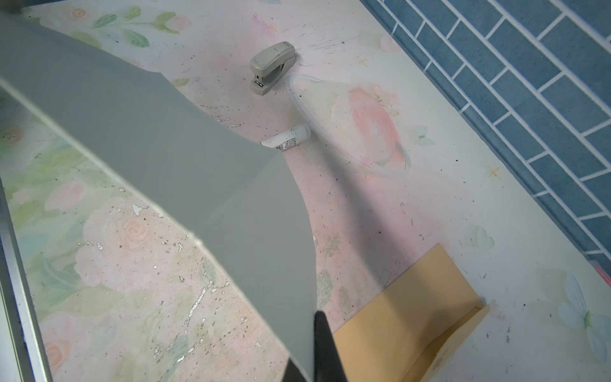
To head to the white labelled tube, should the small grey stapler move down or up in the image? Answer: Down.
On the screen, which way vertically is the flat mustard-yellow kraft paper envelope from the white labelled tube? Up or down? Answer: Down.
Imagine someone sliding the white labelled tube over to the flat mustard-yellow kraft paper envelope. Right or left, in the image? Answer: Right.
